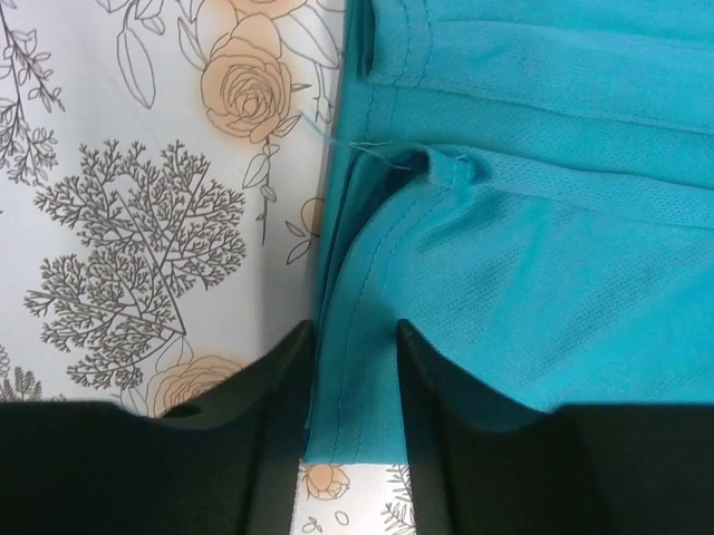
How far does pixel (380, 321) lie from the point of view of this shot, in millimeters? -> Approx. 148 mm.
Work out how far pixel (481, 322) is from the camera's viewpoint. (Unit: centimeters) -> Approx. 15.7 cm.
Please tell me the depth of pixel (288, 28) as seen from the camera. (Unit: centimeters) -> Approx. 12.5 cm.
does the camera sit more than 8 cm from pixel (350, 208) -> Yes.
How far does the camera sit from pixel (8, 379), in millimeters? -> Approx. 140 mm.
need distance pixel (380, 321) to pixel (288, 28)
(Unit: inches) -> Approx. 3.7 in.
